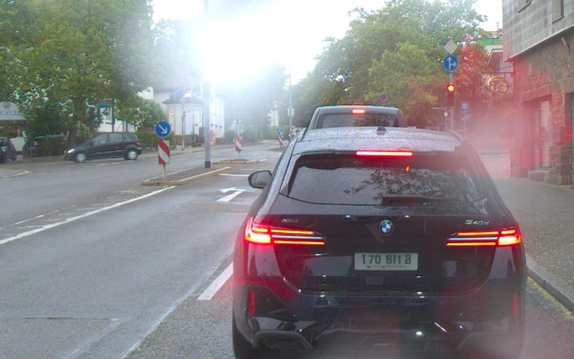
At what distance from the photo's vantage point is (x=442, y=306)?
521cm

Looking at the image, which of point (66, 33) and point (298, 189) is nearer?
point (298, 189)

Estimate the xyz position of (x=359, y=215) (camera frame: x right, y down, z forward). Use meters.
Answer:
(0.41, 0.19, 5.28)

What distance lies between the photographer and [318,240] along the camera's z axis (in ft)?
17.6

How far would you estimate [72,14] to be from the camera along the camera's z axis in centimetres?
5804

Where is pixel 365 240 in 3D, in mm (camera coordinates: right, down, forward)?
(447, 326, 5276)

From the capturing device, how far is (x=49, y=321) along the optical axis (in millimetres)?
7657

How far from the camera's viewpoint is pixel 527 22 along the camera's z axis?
23.8 m

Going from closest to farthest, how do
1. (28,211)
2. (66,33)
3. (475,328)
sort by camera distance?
(475,328), (28,211), (66,33)

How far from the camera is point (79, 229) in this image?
569 inches

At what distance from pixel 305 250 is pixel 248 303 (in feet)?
1.41

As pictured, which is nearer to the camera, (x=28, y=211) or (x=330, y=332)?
(x=330, y=332)

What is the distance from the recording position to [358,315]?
206 inches

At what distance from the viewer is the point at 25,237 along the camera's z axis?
13.2 m

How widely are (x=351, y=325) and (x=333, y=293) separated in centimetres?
20

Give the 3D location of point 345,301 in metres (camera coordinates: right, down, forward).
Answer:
(0.33, 0.66, 5.33)

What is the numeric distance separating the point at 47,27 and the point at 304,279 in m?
52.7

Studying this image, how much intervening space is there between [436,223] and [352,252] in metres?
0.59

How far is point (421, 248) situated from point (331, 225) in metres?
0.53

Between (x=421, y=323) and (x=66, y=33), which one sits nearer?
(x=421, y=323)

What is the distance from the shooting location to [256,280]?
5332 mm

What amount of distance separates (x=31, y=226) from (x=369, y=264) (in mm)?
10301

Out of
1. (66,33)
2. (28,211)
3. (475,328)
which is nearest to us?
(475,328)
